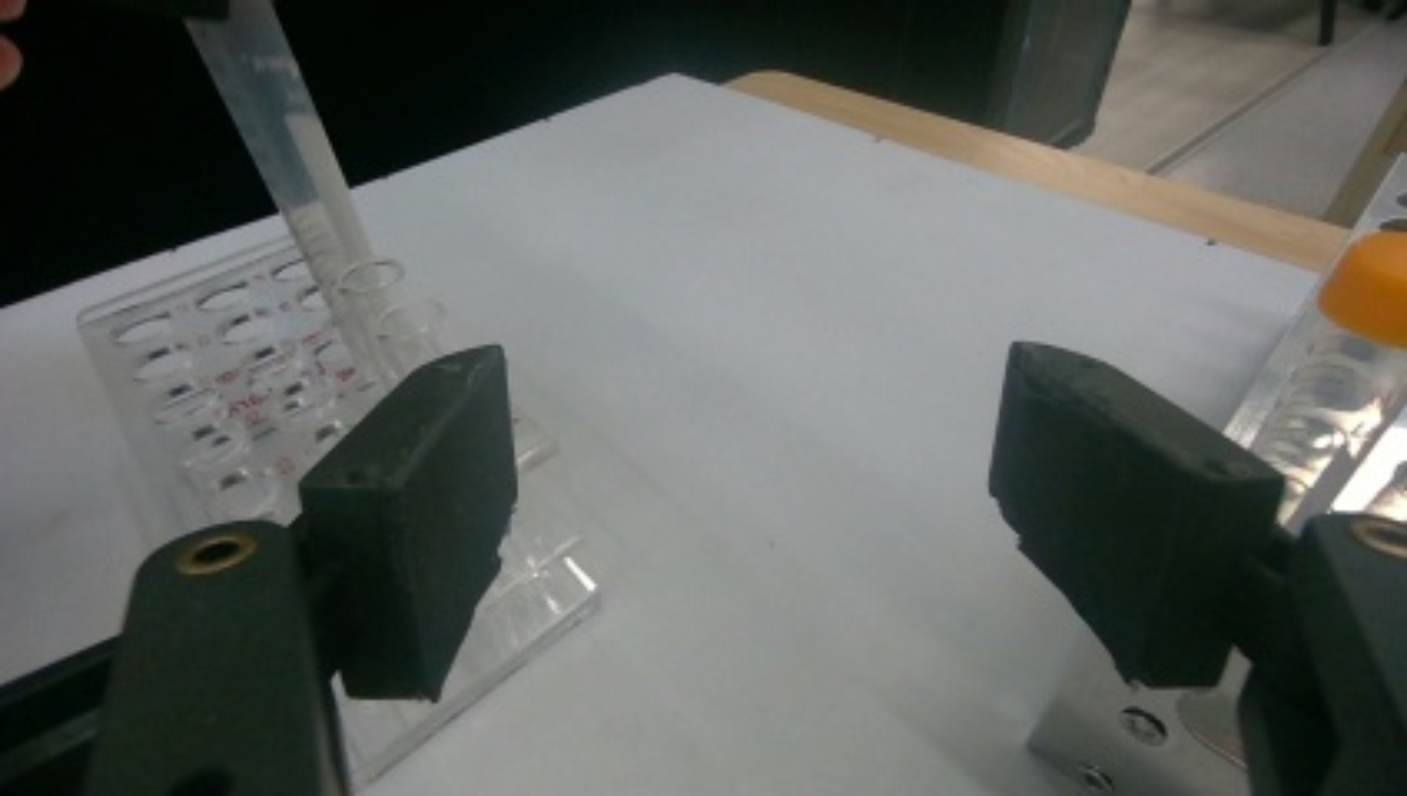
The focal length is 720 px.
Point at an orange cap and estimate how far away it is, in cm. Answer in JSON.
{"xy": [1365, 286], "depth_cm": 11.5}
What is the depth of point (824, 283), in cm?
34.6
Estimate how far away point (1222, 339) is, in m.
0.30
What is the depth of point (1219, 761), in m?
0.14
